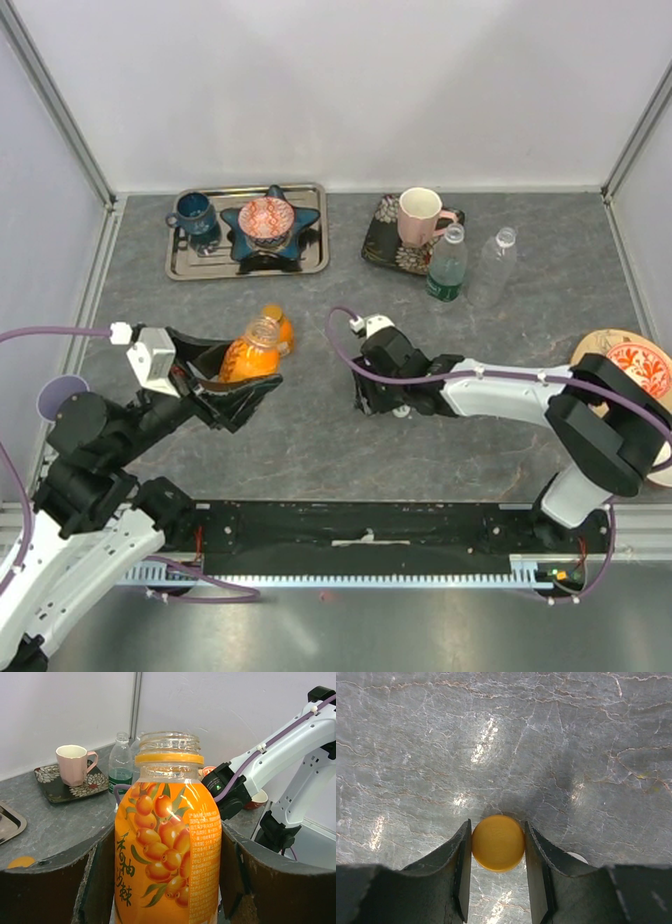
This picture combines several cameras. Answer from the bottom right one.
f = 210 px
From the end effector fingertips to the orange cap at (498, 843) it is 1.4 cm.
